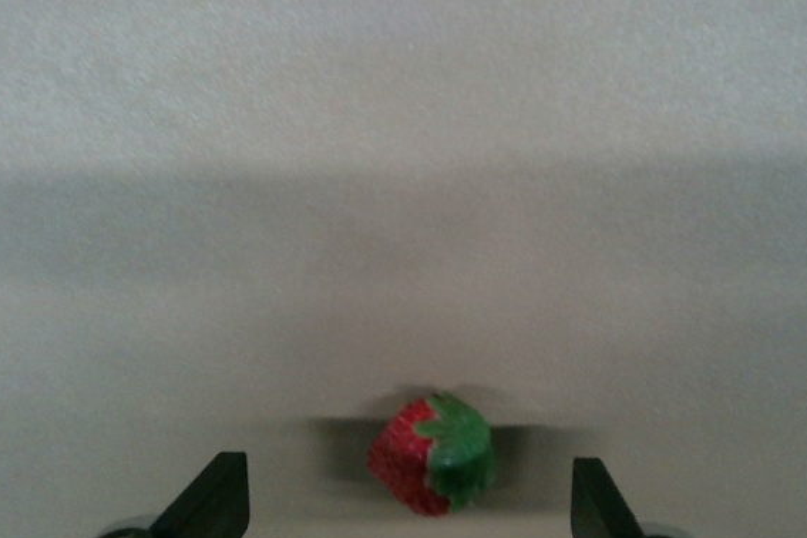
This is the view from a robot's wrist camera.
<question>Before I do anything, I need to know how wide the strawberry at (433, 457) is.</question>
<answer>Roughly 3.2 centimeters</answer>
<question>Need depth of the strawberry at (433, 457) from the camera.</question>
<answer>Roughly 14.5 centimeters</answer>
